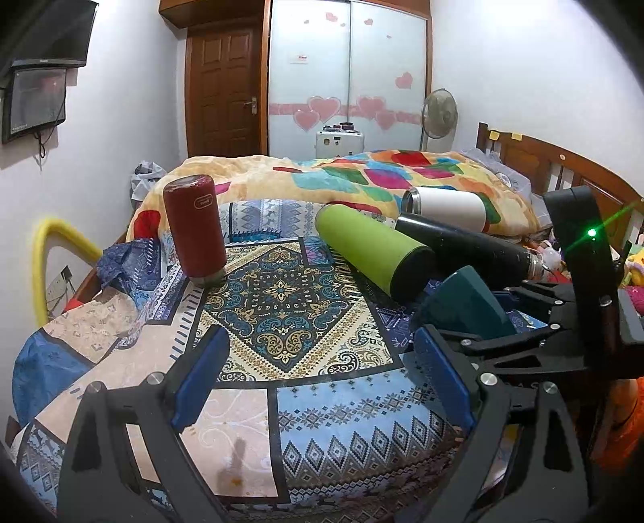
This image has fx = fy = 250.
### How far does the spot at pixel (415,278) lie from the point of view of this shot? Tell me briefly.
The spot at pixel (415,278) lies at roughly 0.236m from the camera.

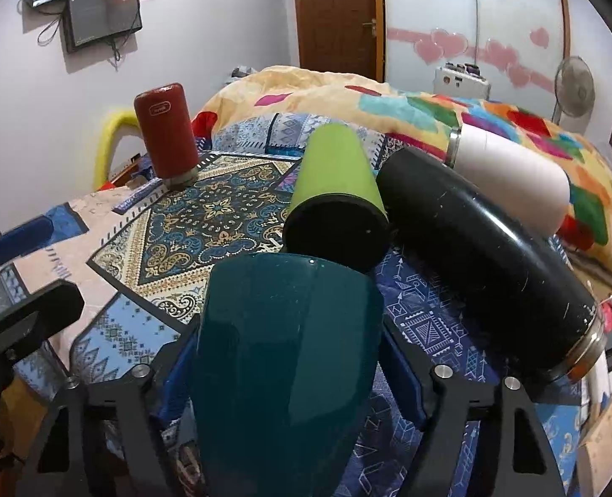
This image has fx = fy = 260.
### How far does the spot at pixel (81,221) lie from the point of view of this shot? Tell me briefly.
The spot at pixel (81,221) lies at roughly 0.365m from the camera.

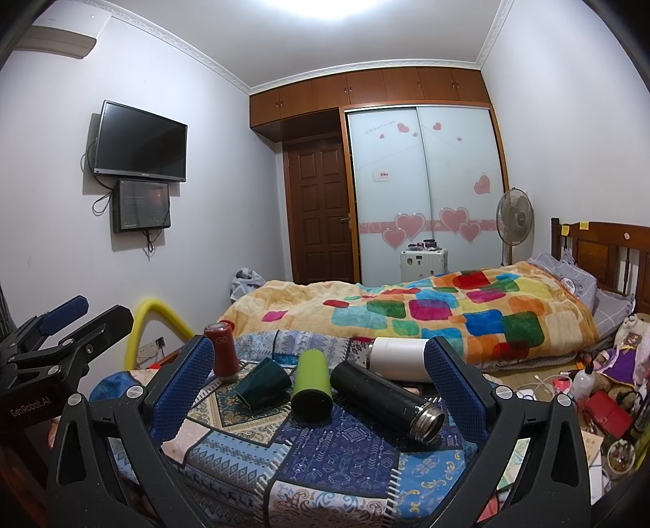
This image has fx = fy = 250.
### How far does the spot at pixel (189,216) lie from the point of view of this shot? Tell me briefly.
The spot at pixel (189,216) lies at roughly 1.625m from the camera.

